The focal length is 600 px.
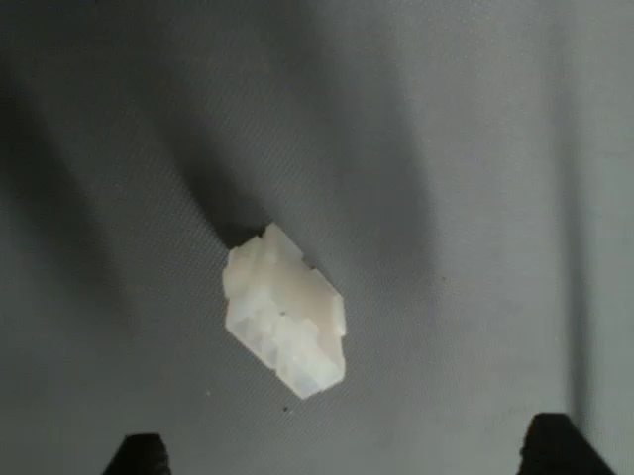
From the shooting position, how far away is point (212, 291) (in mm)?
156

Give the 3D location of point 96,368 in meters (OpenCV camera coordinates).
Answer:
(-0.061, 0.037, 0.168)

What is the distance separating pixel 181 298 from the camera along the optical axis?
0.157 metres

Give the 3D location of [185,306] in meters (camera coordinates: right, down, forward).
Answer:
(-0.035, 0.018, 0.158)

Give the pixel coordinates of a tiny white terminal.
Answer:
(285, 311)

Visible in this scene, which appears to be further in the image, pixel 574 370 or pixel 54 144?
pixel 574 370

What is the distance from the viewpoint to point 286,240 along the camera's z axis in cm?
14.8

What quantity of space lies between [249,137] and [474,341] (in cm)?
8.4

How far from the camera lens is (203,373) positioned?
0.170m

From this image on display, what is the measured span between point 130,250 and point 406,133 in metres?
0.073

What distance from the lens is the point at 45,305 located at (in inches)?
6.19

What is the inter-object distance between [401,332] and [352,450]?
0.048 metres

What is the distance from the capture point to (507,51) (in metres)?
0.127

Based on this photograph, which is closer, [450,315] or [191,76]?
[191,76]

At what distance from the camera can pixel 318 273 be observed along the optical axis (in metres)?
0.154

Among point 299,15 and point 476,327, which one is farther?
point 476,327

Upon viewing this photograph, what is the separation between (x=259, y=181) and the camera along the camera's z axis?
14.1cm

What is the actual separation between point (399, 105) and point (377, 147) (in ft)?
0.035
